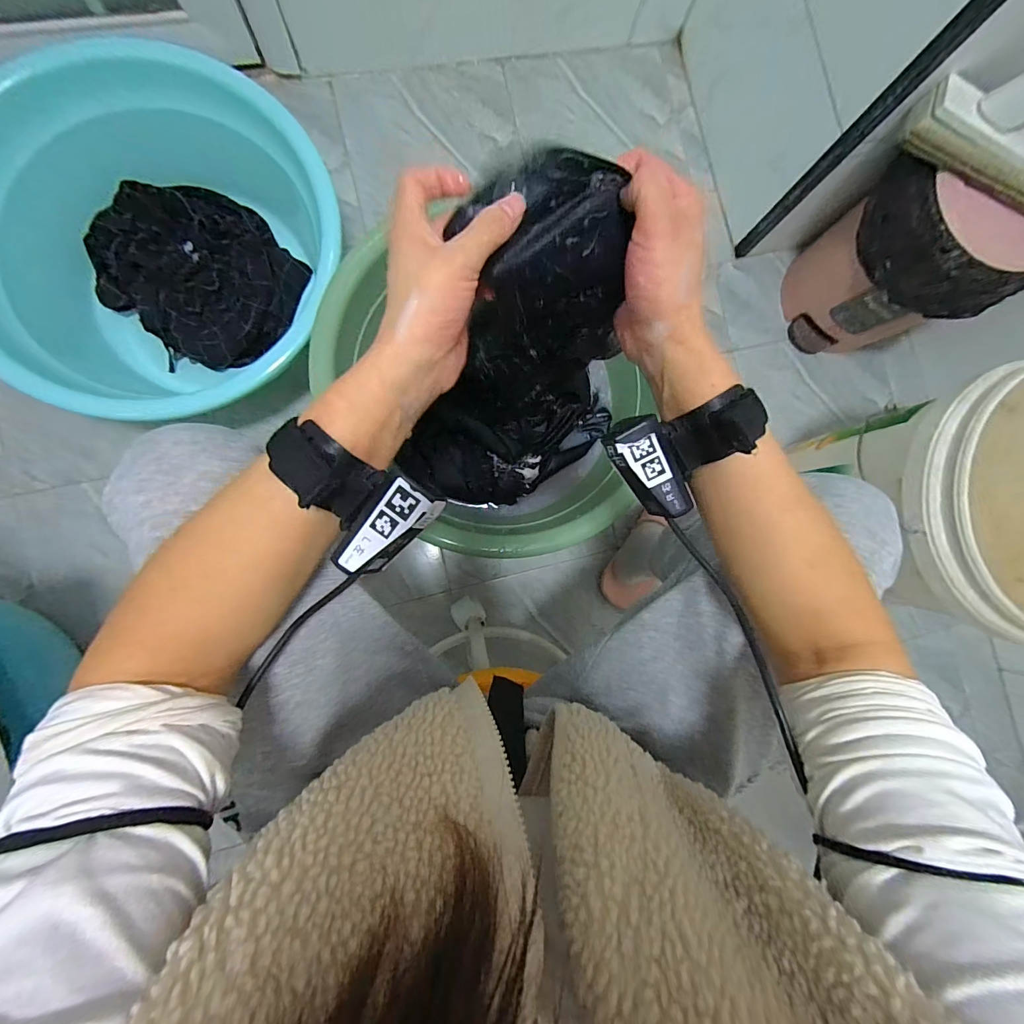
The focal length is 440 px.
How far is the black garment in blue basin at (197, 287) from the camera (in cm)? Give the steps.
Edge pixels: (115, 192), (272, 347)
Physical size ≈ 34.2 cm
Size in pixels = √((272 − 115)² + (347 − 192)²) = 221 px
Depth = focal length × physical size ÷ size in pixels = 440 × 34.2 ÷ 221 = 68.1 cm
